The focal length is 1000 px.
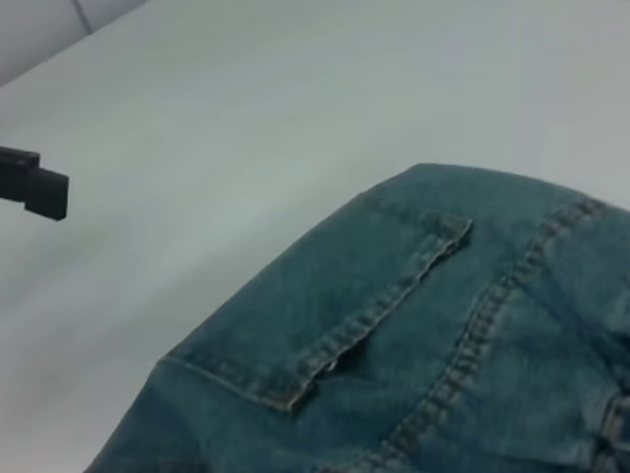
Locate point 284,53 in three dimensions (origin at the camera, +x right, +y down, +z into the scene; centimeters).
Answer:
(-2.1, -12.8, 69.1)

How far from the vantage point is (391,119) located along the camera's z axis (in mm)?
567

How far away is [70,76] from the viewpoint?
80.4 centimetres

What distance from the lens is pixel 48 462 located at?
0.442 metres

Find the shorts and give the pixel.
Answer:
[459, 394]

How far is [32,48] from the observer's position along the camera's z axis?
33.27 inches

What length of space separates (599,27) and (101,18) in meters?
0.467

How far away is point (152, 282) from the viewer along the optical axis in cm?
52.4

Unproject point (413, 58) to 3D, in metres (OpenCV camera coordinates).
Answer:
(0.061, -0.110, 0.615)

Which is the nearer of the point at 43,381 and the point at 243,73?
the point at 43,381

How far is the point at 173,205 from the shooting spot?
58.0 cm

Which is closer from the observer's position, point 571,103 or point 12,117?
point 571,103

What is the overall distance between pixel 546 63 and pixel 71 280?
29.0cm

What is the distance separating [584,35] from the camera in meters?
0.562

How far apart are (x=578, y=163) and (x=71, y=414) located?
26.3cm

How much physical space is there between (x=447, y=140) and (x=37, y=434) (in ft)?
0.830

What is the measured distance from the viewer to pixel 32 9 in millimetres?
828
